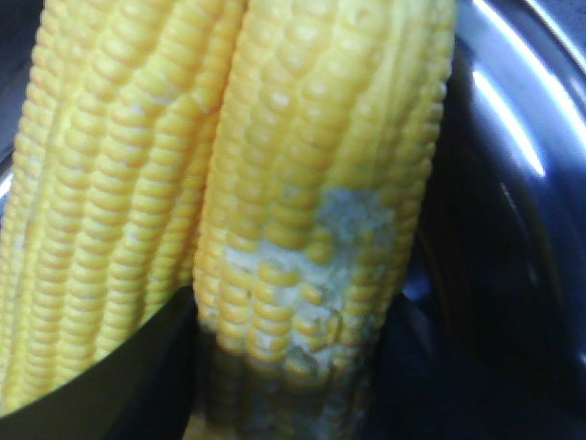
the surface at column 530, row 247 distance from lens	10.4 cm
camera depth of the surface at column 1, row 326	12.0 cm
camera-to-surface at column 201, row 228 distance	10.8 cm
sensor-to-surface at column 525, row 17 distance	8.9 cm
depth at the surface at column 554, row 230	9.9 cm
the surface at column 222, row 52 distance from lens	9.5 cm
